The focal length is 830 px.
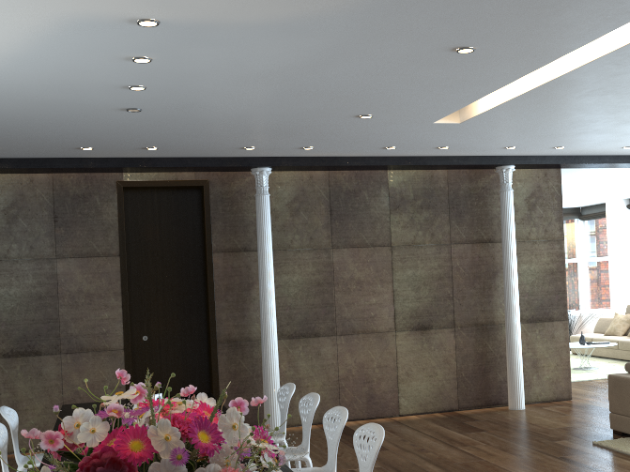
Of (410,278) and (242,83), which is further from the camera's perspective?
(410,278)

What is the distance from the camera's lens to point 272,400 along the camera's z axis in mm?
8977

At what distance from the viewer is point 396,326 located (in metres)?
9.70

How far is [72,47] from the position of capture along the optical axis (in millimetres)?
4731

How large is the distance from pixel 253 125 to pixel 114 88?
171cm

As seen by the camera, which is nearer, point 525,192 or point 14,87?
point 14,87

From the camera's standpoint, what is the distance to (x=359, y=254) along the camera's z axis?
9.65m

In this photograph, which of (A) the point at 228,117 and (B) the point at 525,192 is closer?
(A) the point at 228,117

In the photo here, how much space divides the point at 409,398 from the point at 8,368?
443 centimetres

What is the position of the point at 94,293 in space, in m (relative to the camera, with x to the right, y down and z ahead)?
(-2.34, 0.61, 8.90)

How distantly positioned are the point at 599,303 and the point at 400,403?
961 cm

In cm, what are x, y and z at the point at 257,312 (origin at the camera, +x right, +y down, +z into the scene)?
(-64, 85, 931)

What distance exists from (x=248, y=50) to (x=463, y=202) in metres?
5.58

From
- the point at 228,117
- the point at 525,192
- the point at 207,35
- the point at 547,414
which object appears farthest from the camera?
the point at 525,192

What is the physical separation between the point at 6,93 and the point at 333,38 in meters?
2.39

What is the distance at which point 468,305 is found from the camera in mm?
9937

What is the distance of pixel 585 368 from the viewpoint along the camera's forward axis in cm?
1325

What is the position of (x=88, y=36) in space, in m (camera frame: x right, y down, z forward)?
(-1.20, -1.06, 4.54)

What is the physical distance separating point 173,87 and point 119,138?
198 cm

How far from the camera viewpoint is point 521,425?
8.68m

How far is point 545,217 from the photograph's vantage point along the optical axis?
10.3 meters

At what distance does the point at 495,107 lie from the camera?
22.5ft

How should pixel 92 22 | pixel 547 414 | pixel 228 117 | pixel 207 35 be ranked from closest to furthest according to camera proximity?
1. pixel 92 22
2. pixel 207 35
3. pixel 228 117
4. pixel 547 414
